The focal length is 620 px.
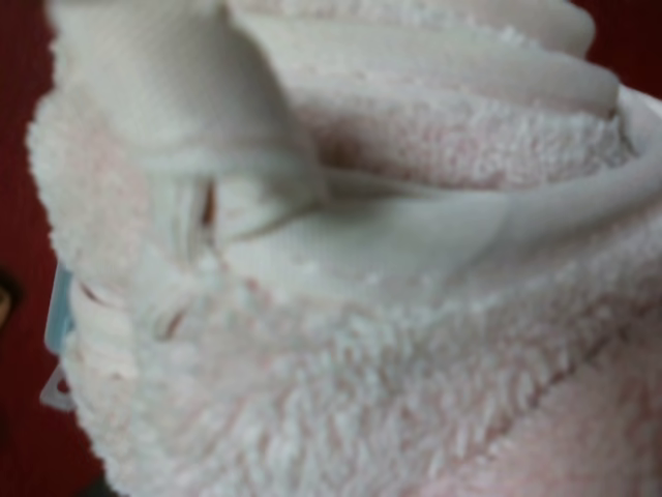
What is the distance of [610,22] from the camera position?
22.6 cm

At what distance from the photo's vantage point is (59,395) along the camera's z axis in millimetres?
260

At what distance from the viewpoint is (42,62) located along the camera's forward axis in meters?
0.262

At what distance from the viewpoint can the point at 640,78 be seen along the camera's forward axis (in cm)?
22.9

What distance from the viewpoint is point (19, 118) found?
26.9 cm

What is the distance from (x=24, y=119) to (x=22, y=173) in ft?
0.076

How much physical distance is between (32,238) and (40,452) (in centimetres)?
10.5

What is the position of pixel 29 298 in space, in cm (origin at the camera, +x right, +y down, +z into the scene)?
(-13.5, 2.1, 28.5)

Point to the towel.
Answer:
(352, 311)

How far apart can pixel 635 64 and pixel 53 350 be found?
0.835ft

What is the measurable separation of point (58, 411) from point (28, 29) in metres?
0.170

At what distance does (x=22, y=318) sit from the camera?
0.287 metres

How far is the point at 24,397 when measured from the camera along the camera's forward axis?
29.6cm

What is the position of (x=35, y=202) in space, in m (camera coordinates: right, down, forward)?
(-0.128, -0.022, 0.274)

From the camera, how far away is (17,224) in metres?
0.278
